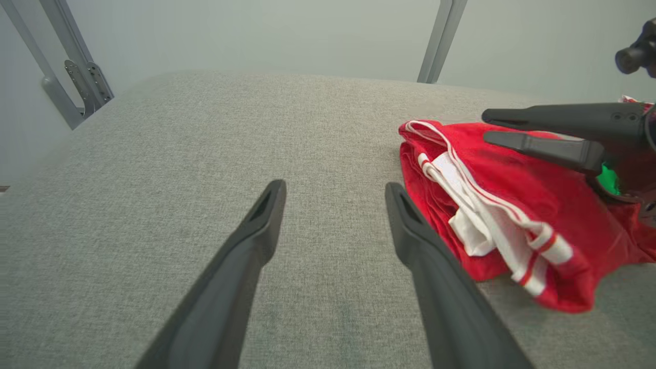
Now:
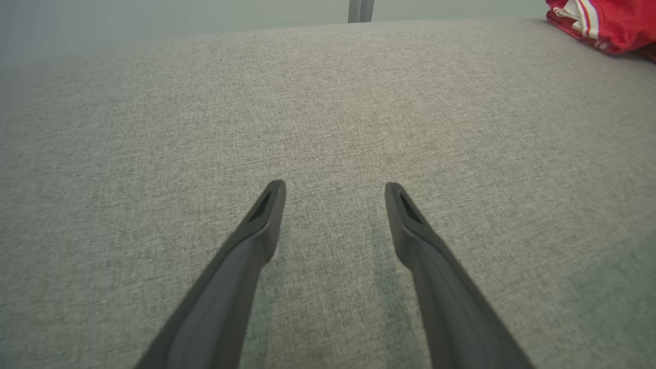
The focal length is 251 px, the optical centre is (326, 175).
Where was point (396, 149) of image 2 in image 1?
hidden
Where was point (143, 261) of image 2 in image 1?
[299, 185]
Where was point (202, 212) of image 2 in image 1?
[327, 171]
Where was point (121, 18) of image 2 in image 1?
[252, 48]
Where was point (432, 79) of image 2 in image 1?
hidden
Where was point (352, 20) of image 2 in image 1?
[422, 78]
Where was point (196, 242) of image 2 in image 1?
[325, 183]
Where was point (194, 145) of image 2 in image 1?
[323, 139]
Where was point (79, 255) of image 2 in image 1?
[267, 176]
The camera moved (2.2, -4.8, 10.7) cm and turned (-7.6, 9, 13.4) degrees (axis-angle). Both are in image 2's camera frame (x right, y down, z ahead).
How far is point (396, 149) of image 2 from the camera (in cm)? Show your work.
In image 1: hidden, so can't triangulate
Depth by eye ≈ 15.1 cm
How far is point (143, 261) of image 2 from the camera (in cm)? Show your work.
In image 1: (299, 185)
Lens distortion: small
Corrected for the turn = (299, 185) rotated by (7.6, -9, -13.4) degrees = (258, 163)
Parallax in x = 258 − 143 = 115 px
Pixels from centre = 258 − 326 = -68 px
Depth = (focal length × move right − pixels from centre × move ahead) / parallax = (251 × 2.2 − (-68) × 10.7) / 115 = (552.2 − (-727.6)) / 115 = 1279.8 / 115 = 11.1 cm
